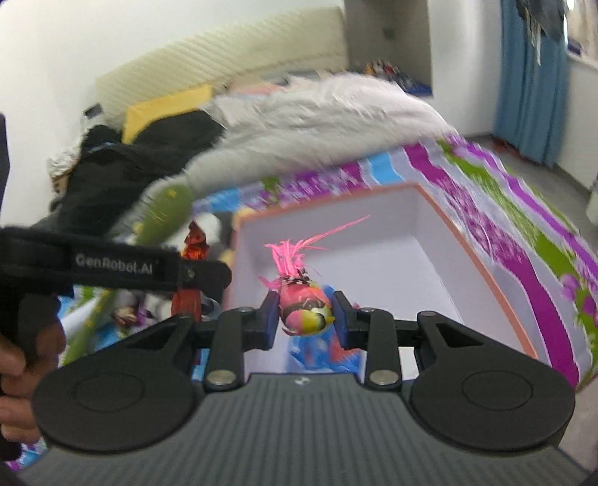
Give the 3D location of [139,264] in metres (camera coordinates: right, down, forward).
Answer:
(-0.066, 0.013, 0.097)

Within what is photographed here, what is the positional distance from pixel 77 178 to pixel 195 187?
1.360ft

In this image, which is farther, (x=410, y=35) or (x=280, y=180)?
(x=410, y=35)

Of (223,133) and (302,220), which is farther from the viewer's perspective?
(223,133)

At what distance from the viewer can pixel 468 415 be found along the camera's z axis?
39 mm

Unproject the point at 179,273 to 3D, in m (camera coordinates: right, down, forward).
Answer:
(-0.056, 0.019, 0.115)

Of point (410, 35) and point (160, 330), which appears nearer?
point (160, 330)

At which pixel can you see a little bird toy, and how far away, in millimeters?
(305, 312), 131 millimeters

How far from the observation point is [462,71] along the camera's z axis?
4.794 ft

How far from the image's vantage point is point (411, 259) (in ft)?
1.485

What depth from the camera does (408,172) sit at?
65.9cm

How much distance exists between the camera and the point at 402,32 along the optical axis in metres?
1.526

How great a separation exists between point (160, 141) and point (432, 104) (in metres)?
1.653

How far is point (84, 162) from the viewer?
63.3 centimetres

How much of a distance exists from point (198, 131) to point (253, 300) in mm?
730

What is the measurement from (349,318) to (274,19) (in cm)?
197.4

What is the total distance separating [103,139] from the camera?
1464mm

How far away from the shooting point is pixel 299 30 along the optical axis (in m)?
1.510
